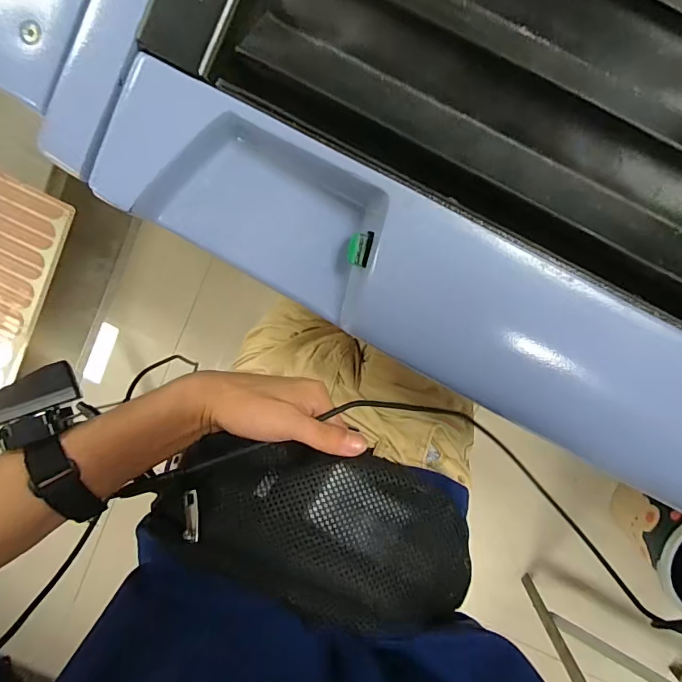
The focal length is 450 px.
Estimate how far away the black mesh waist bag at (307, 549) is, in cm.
33.9
